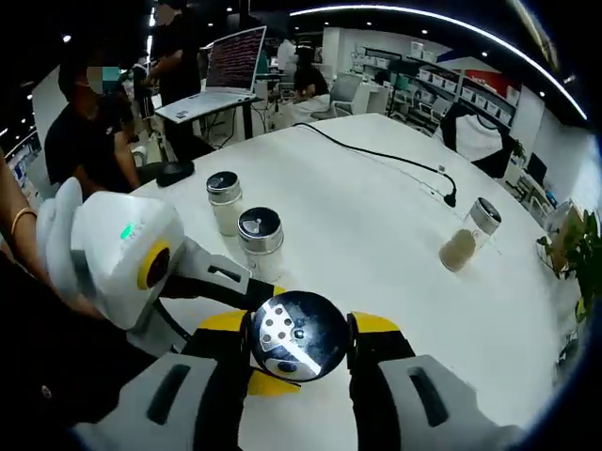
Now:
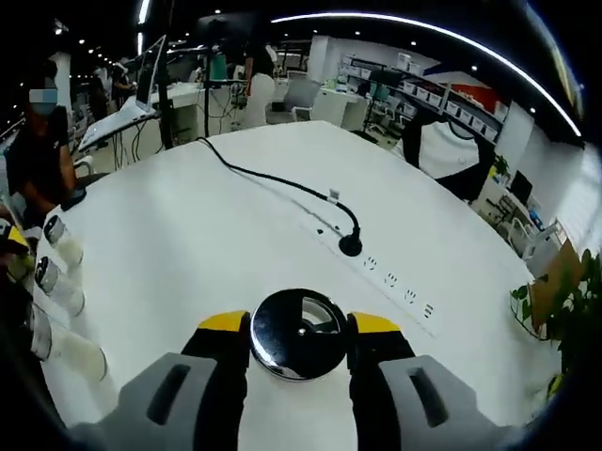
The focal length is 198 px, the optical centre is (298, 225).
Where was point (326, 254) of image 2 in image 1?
[441, 206]
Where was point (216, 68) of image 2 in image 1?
[260, 63]
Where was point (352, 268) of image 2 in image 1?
[454, 213]
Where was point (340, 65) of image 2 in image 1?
[354, 55]
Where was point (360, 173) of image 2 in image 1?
[429, 157]
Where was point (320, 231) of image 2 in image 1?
[432, 193]
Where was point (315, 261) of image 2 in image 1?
[438, 208]
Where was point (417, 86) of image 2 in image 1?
[432, 74]
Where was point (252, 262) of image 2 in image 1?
[411, 208]
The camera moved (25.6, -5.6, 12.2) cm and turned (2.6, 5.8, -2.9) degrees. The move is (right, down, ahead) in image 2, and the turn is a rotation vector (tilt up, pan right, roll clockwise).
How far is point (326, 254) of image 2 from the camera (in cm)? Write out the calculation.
Match in image 1: (441, 206)
Lens distortion: too large to triangulate
Estimated depth ≈ 28.9 cm
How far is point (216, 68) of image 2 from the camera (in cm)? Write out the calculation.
Match in image 1: (260, 63)
Lens distortion: too large to triangulate
Estimated depth ≈ 115.7 cm
